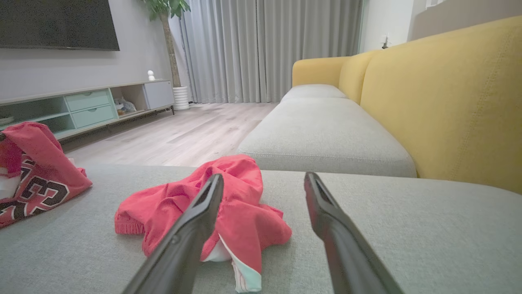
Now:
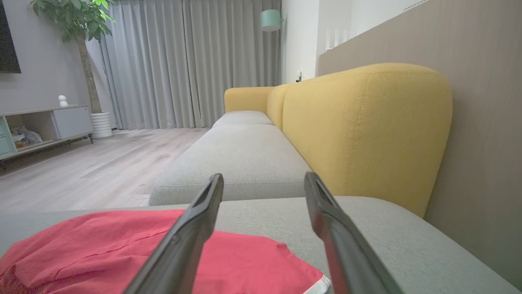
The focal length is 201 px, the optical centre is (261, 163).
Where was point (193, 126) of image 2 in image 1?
[258, 101]
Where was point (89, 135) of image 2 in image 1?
[171, 107]
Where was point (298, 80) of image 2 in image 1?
[384, 46]
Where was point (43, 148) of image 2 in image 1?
[137, 117]
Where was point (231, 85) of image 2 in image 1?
[300, 57]
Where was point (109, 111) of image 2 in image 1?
[187, 85]
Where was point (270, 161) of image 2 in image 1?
[355, 135]
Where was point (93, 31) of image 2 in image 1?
[175, 8]
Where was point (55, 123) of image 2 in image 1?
[145, 95]
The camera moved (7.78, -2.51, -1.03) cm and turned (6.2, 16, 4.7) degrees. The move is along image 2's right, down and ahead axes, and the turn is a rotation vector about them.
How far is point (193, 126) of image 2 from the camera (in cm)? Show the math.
Match in image 1: (258, 101)
Lens distortion: small
Without the rotation = (258, 101) rotated by (-6.2, -16, -4.7) degrees = (197, 125)
Disparity in x = 197 - 193 = 4 px, too small to triangulate
Depth ~ 363.3 cm
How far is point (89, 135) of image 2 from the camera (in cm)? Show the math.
Match in image 1: (171, 107)
Lens distortion: small
Without the rotation = (171, 107) rotated by (-6.2, -16, -4.7) degrees = (91, 133)
Disparity in x = 91 - 89 = 2 px, too small to triangulate
Depth ~ 259.3 cm
